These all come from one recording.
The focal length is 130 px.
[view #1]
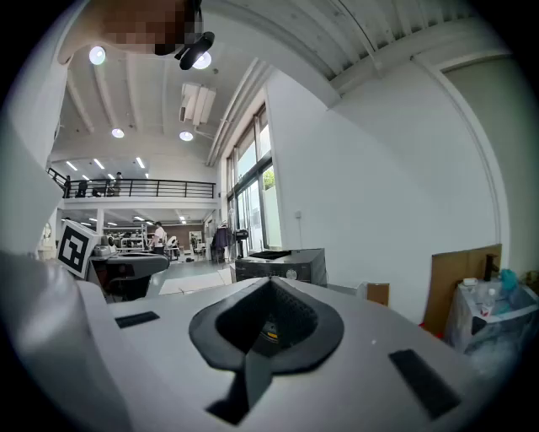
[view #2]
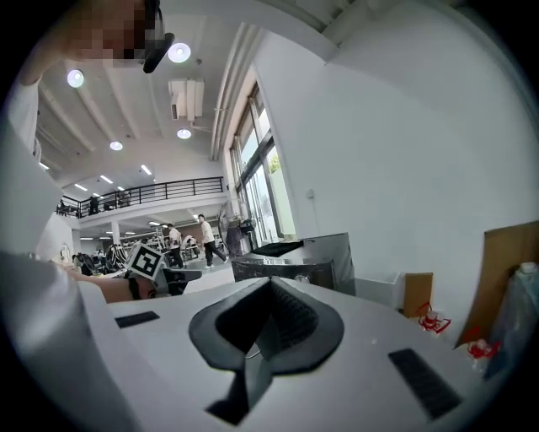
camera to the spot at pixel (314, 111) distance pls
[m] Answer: ~1.03 m
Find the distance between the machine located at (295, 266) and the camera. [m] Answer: ~0.44 m
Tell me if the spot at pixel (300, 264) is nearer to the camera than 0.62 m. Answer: yes
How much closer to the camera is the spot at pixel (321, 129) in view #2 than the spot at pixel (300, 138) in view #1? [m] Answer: 0.55 m
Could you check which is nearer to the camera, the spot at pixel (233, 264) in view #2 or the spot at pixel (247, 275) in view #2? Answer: the spot at pixel (247, 275) in view #2
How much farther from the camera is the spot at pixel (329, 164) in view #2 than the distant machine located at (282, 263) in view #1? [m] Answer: 0.34 m
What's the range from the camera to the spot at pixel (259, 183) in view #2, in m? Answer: ~3.08 m
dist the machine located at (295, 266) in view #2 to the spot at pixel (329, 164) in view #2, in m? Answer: ~0.98 m
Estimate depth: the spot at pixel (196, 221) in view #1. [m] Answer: ~5.58 m
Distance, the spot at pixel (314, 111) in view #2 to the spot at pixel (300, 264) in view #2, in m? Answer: ~1.38 m
